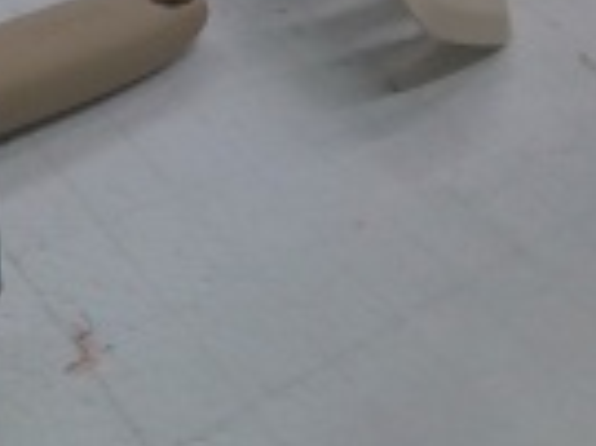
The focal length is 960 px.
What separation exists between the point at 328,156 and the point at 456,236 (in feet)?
0.111

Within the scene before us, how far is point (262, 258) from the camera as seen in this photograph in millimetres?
193

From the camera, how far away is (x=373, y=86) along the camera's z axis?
25.1 cm

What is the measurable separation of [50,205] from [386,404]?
74 mm

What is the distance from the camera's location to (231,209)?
0.201 metres

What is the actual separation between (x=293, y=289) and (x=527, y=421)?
49mm

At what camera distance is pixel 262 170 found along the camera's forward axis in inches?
8.41

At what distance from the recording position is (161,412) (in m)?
0.160

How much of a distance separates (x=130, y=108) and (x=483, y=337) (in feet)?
0.299

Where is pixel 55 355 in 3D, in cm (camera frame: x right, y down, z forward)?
(-4.1, 2.2, 16.2)

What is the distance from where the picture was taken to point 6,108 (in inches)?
7.35

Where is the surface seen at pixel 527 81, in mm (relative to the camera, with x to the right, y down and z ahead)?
(66, -41, 277)

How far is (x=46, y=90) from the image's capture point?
0.193 m

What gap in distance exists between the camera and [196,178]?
0.205m

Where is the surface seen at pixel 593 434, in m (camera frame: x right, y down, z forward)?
(0.054, 0.038, 0.185)

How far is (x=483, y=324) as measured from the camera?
0.199 metres

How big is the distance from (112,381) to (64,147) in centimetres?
5.9
